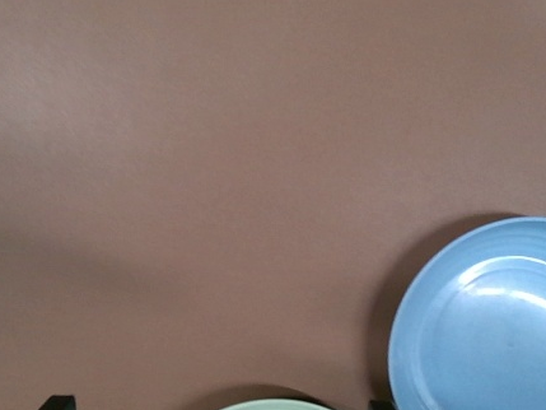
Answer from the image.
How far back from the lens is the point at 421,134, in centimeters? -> Approx. 37.0 centimeters.
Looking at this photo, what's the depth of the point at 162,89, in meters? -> Approx. 0.362 meters.
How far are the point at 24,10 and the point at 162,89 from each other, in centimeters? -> Approx. 11.4 centimeters.
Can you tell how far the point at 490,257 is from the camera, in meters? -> Approx. 0.360 meters.
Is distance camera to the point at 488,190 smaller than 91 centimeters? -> Yes.
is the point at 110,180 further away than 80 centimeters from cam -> No.
